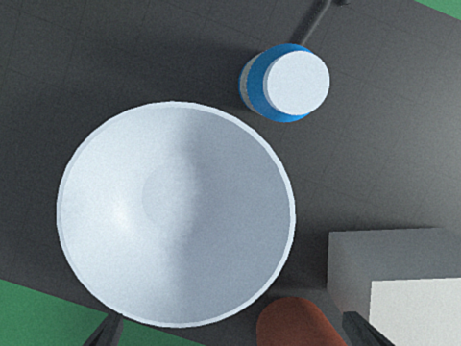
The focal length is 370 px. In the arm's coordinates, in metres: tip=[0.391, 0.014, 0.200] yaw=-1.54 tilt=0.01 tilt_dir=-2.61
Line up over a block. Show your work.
Block: at (422, 286)
Where the gripper would land: (218, 208)
Offset right in the picture ≈ 0.116 m
Offset up in the picture ≈ -0.025 m
Picture right, in the arm's axes = (cos(yaw), sin(yaw)) = (cos(-1.54), sin(-1.54)) = (0.031, -1.000)
Picture up, in the arm's axes = (-sin(yaw), cos(yaw)) = (1.000, 0.031)
Move = offset right * picture right + offset up * picture up = 0.116 * (0.031, -1.000) + (-0.025) * (1.000, 0.031) = (-0.021, -0.117) m
Goal = tip + move = (0.391, 0.014) + (-0.021, -0.117) = (0.370, -0.103) m
Length of the move = sqrt((-0.021)^2 + (-0.117)^2) = 0.119 m
Lined up already (within 0.02 m)? 0.119 >= 0.02, so no
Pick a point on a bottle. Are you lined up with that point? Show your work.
Bottle: at (283, 83)
Where the gripper would land: (218, 208)
Offset right in the picture ≈ 0.028 m
Offset up in the picture ≈ 0.091 m
Picture right, in the arm's axes = (cos(yaw), sin(yaw)) = (cos(-1.54), sin(-1.54)) = (0.031, -1.000)
Picture up, in the arm's axes = (-sin(yaw), cos(yaw)) = (1.000, 0.031)
Move = offset right * picture right + offset up * picture up = 0.028 * (0.031, -1.000) + 0.091 * (1.000, 0.031) = (0.092, -0.025) m
Goal = tip + move = (0.391, 0.014) + (0.092, -0.025) = (0.483, -0.011) m
Length of the move = sqrt(0.092^2 + (-0.025)^2) = 0.095 m
Lined up (within 0.02 m)? 0.095 >= 0.02, so no
